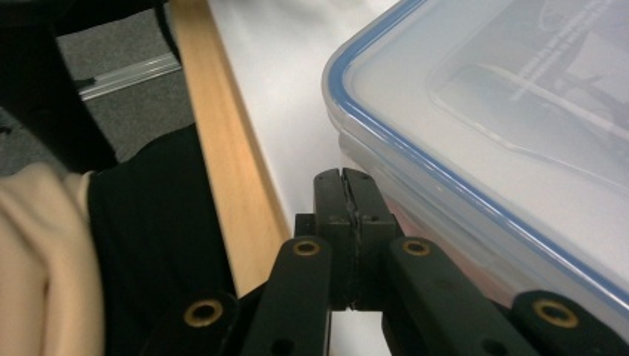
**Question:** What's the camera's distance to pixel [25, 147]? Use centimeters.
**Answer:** 102.6 centimeters.

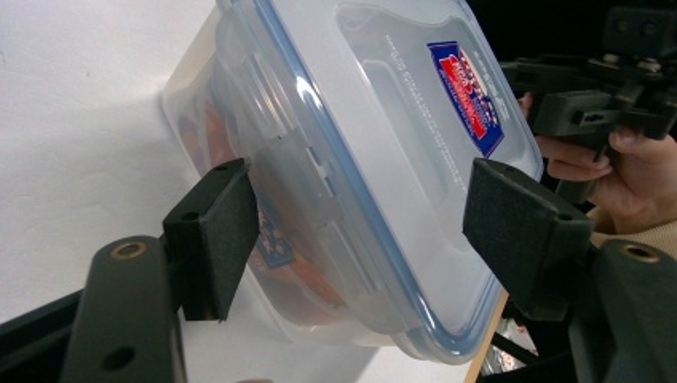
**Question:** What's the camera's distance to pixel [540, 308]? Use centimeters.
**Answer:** 6.3 centimeters.

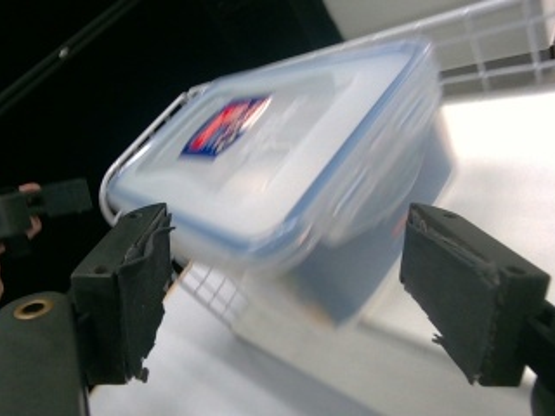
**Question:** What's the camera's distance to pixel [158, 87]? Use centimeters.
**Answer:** 111.7 centimeters.

